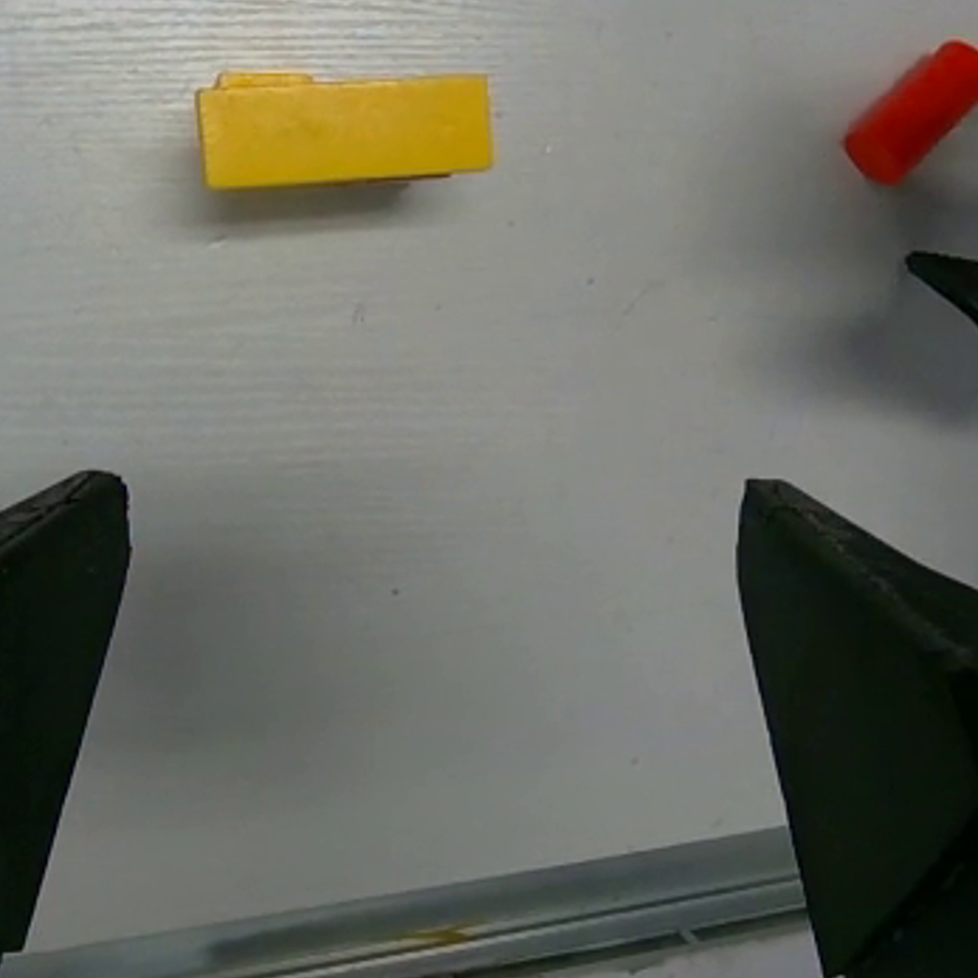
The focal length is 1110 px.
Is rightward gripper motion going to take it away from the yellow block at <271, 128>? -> yes
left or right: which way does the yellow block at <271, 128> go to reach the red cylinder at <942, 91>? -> right
